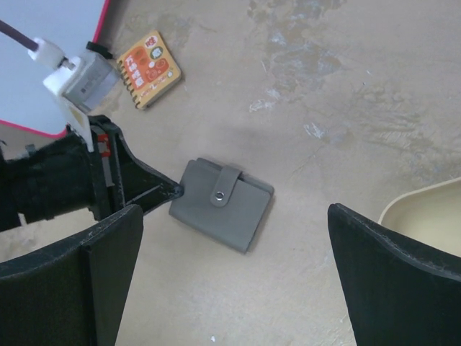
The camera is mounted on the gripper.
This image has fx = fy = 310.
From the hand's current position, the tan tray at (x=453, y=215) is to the right.
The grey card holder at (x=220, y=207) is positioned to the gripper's left.
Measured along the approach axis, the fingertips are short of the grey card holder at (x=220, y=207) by 0.12 meters.
